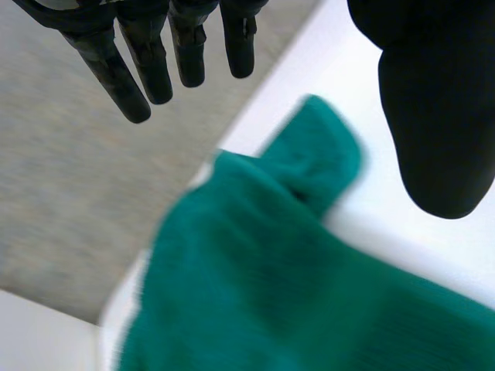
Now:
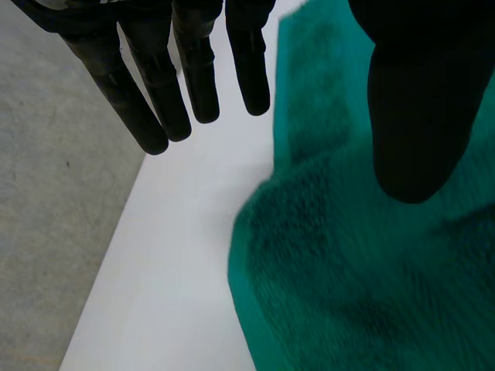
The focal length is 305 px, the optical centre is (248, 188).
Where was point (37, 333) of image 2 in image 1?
[106, 242]
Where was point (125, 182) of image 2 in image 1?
[207, 135]
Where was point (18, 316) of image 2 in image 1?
[96, 222]
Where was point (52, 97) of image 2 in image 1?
[169, 42]
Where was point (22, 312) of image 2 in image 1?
[99, 220]
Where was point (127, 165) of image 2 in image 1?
[213, 119]
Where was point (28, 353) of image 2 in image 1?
[96, 256]
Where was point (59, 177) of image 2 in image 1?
[156, 114]
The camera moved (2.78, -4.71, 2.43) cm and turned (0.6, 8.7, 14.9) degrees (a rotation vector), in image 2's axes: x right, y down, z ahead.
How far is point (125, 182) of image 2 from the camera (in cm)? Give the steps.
Match in image 1: (207, 135)
Lens distortion: small
Corrected for the turn = (207, 135) rotated by (-0.6, -8.7, -14.9) degrees = (147, 155)
Shift in y = 155 − 182 = -27 px
Pixels from centre = 155 − 188 = -33 px
Depth = (focal length × move down − pixels from centre × move ahead) / shift = (305 × (-4.71) − (-33) × 2.43) / (-27) = (-1436.55 − (-80.19)) / (-27) = -1356.36 / (-27) = 50.2 cm
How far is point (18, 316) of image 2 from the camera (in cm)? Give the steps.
Match in image 1: (96, 222)
Lens distortion: small
Corrected for the turn = (96, 222) rotated by (-0.6, -8.7, -14.9) degrees = (49, 276)
Shift in y = 276 − 316 = -40 px
Pixels from centre = 276 − 188 = 88 px
Depth = (focal length × move down − pixels from centre × move ahead) / shift = (305 × (-4.71) − 88 × 2.43) / (-40) = (-1436.55 − 213.84) / (-40) = -1650.39 / (-40) = 41.3 cm
